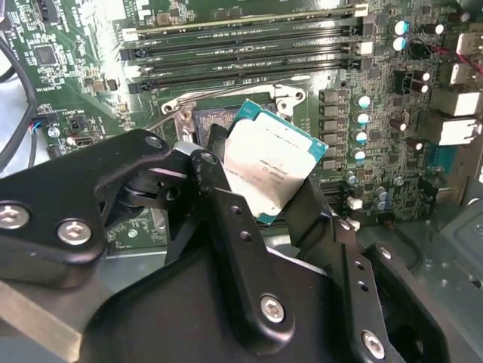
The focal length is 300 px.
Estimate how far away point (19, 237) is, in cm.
5.5
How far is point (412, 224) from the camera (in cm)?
26.3
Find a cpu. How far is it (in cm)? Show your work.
Pixel: (273, 167)
Edge pixels: (225, 142), (300, 187)
Apparent span = sqrt((300 - 225)**2 + (187 - 142)**2) = 87 px
Physical span ~ 4.4 cm
Distance from the camera = focal length * physical span / apparent span = 300 * 4.4 / 87 = 15.2 cm
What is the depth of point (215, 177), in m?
0.11
